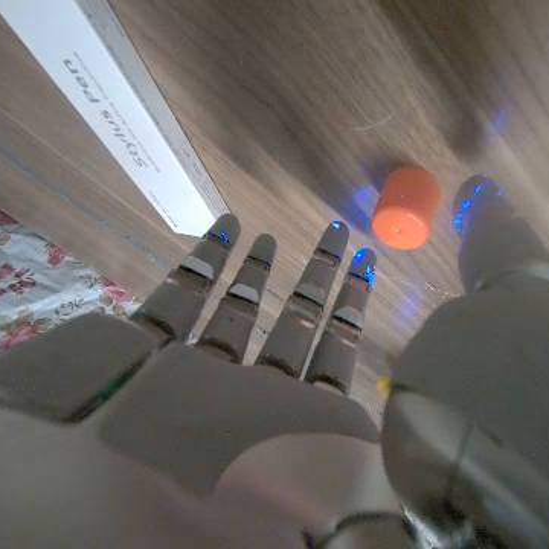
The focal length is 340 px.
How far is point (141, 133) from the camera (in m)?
0.191
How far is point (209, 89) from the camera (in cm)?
16.7
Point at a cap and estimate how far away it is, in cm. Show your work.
Position in the image: (407, 206)
Edges: (379, 197), (435, 217)
Apparent size = √((435 - 379)² + (217 - 197)²) = 59 px
Physical size ≈ 2.5 cm
Depth = focal length × physical size / apparent size = 340 × 2.5 / 59 = 14.4 cm
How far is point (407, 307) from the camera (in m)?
0.248
